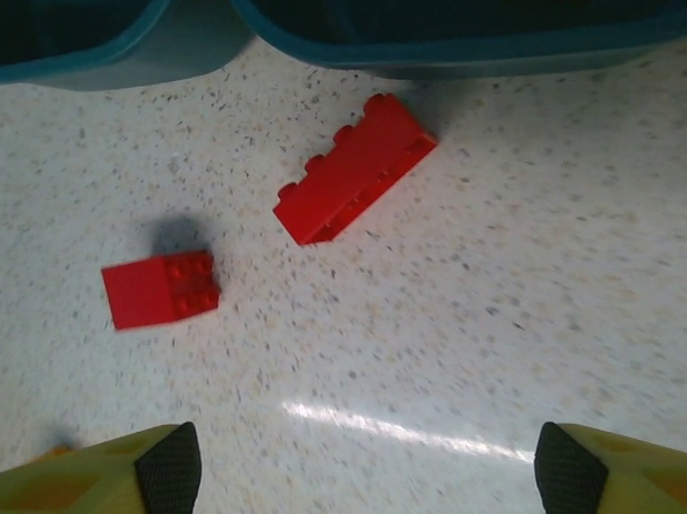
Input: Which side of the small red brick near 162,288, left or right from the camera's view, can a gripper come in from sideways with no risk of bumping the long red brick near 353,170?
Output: left
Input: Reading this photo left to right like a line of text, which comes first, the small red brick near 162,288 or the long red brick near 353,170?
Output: the small red brick
